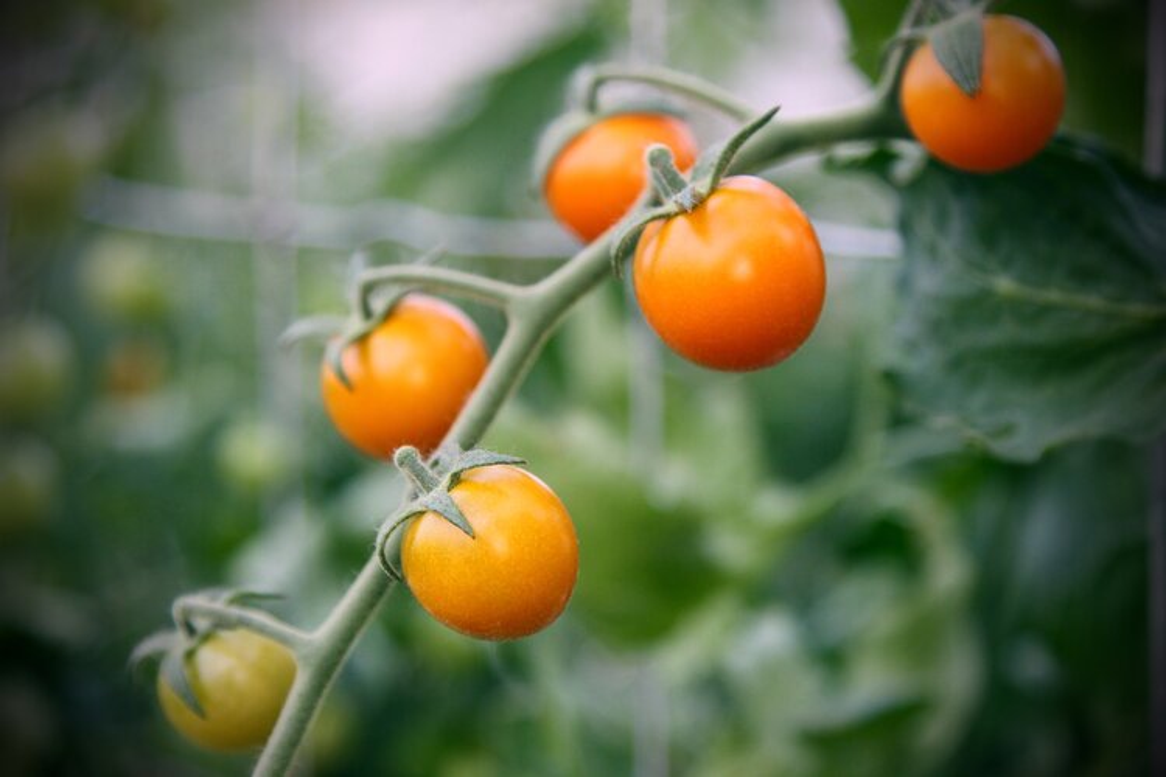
Before I pick it up, is the unripe green tomato at x=232, y=690 wider than 0.04 metres? True or false? False.
Compute the norm of the vector from the unripe green tomato at x=232, y=690 to the tomato stalk at x=515, y=362. Answer in a sentence. Measured in 3D, the distance from the unripe green tomato at x=232, y=690 to the tomato stalk at x=515, y=362 is 0.065 metres.
Quick check: width of the tomato at x=733, y=277? Answer in a sentence. The width of the tomato at x=733, y=277 is 0.026 metres.
will need to grip the green stem at x=667, y=84, how wide is it
Answer in a sentence. For the green stem at x=667, y=84, the width is 0.003 metres.
